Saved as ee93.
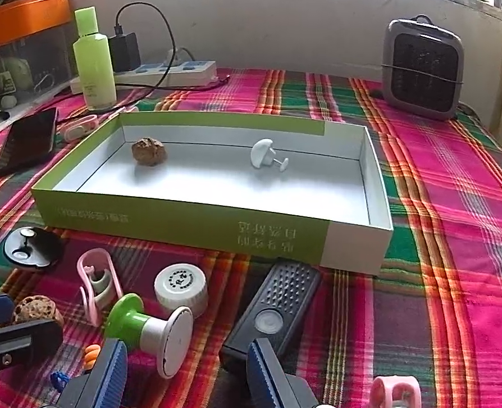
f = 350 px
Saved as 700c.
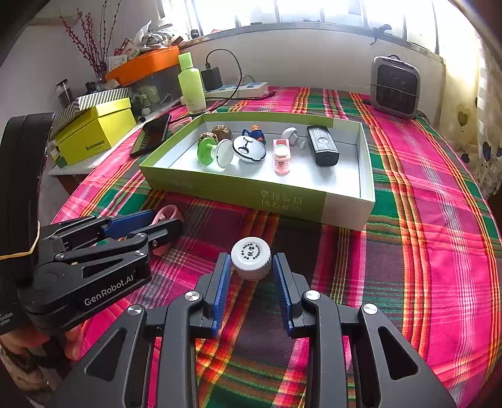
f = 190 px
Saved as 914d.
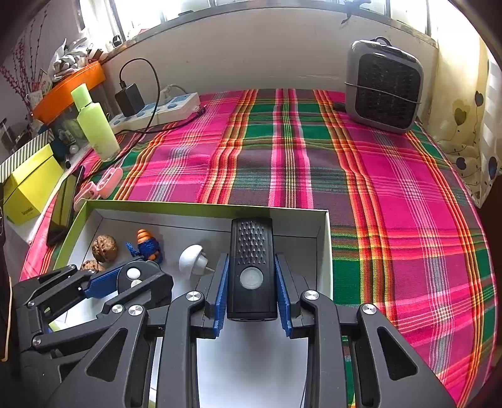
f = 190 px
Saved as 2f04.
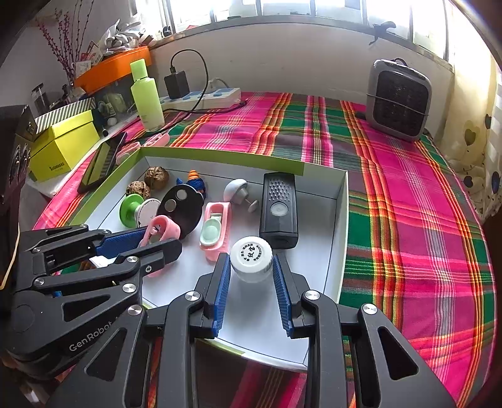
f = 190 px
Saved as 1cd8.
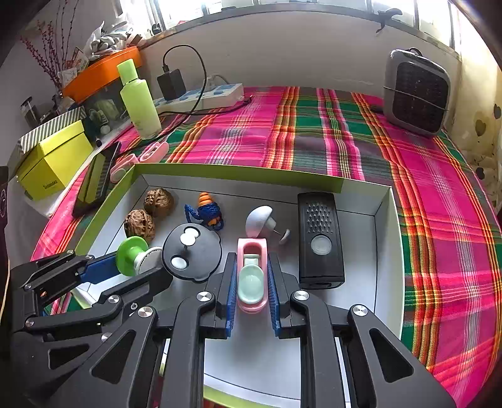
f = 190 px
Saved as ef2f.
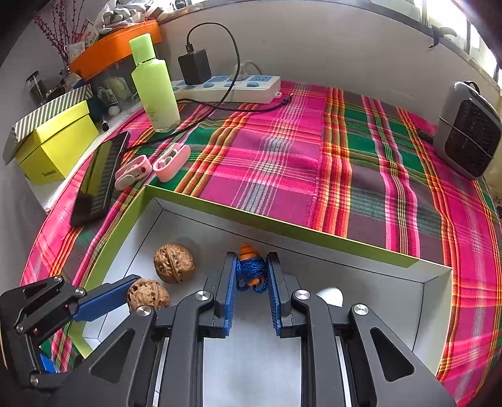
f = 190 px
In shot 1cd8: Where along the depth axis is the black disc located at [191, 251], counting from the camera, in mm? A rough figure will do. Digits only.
125
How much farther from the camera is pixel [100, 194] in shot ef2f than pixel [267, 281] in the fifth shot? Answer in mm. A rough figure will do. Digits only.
78
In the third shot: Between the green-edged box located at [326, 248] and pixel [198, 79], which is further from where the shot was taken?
pixel [198, 79]
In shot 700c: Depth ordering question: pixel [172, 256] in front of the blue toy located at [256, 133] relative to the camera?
Yes
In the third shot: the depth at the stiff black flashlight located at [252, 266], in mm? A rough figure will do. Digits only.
106
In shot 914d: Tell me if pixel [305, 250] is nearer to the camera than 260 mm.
Yes
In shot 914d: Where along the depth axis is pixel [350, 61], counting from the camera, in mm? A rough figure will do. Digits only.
173
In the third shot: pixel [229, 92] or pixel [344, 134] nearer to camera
pixel [344, 134]
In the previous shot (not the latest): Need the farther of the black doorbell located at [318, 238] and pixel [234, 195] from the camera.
pixel [234, 195]
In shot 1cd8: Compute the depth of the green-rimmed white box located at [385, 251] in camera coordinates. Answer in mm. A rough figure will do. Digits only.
105
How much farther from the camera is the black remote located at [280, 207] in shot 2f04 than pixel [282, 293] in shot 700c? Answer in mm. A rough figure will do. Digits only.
59
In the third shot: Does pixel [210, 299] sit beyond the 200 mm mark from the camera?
No
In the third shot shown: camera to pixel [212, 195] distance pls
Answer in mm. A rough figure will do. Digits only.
183
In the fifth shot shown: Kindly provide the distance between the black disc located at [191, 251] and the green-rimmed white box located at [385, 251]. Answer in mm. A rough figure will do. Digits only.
132
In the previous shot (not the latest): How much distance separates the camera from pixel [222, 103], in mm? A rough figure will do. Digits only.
313
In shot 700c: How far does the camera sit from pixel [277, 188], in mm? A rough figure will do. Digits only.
145
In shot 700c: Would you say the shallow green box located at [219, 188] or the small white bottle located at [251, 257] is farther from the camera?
shallow green box
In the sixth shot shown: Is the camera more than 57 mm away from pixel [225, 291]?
Yes
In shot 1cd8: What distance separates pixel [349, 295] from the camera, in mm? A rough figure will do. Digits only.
106
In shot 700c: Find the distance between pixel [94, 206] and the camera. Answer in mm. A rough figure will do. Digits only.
232
